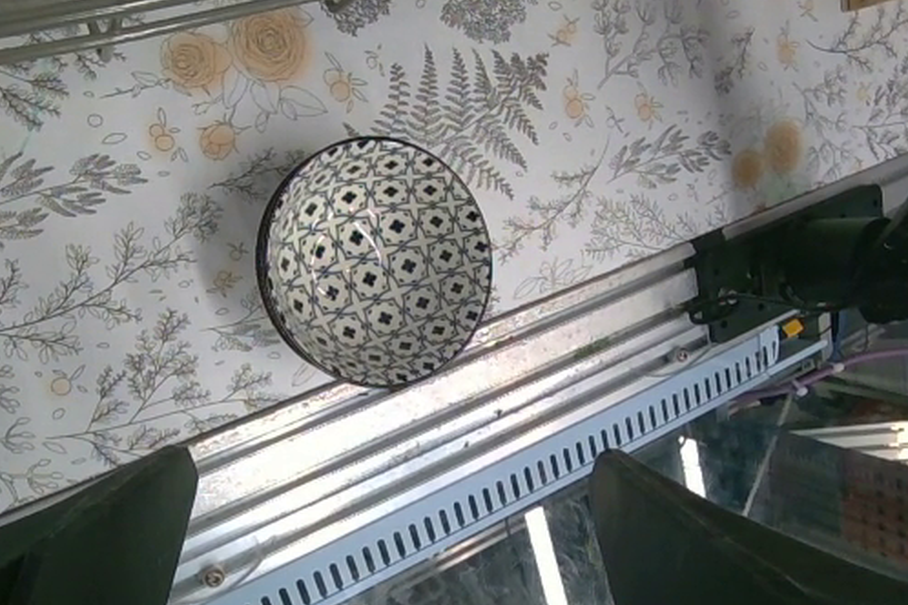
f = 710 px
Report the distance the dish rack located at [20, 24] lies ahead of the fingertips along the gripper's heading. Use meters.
0.115 m
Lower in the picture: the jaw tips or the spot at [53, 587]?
the spot at [53, 587]
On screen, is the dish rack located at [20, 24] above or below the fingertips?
above
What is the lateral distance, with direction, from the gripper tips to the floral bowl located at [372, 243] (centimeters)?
1.1 cm left
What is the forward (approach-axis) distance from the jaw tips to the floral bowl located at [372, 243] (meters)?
0.172 m
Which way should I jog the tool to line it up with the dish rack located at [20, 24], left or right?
left
